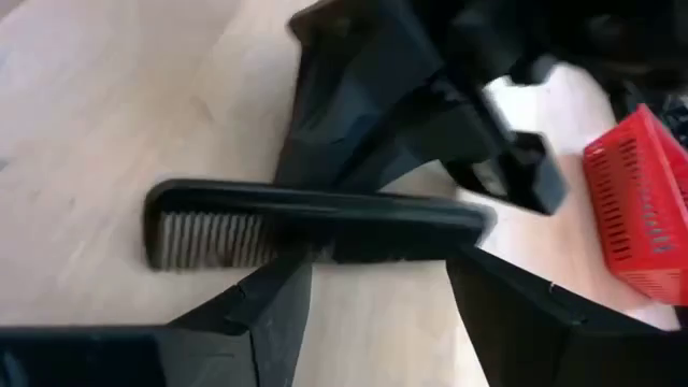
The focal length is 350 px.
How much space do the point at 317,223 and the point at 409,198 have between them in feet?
0.115

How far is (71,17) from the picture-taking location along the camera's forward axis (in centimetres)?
10.4

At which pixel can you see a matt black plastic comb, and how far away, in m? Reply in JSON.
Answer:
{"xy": [313, 228], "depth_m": 0.110}

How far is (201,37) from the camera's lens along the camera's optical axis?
0.423 feet

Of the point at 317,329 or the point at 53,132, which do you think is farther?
the point at 317,329

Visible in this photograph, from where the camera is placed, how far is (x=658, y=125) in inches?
12.01

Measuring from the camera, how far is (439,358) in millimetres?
142

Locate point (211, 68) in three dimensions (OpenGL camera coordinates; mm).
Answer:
(-49, 47, -127)

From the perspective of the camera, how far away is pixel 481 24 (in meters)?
0.099

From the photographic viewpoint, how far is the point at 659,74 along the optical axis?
3.51 inches

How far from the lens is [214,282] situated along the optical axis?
0.102 m

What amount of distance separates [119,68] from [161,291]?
0.070m

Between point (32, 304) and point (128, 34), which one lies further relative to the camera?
point (128, 34)

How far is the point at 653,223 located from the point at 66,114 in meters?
0.342

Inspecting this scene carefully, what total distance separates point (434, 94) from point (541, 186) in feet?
0.207

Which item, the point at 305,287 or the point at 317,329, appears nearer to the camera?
the point at 305,287

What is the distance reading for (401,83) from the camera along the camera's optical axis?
113mm

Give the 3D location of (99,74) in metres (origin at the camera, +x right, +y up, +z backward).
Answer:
(-0.074, 0.036, -0.103)
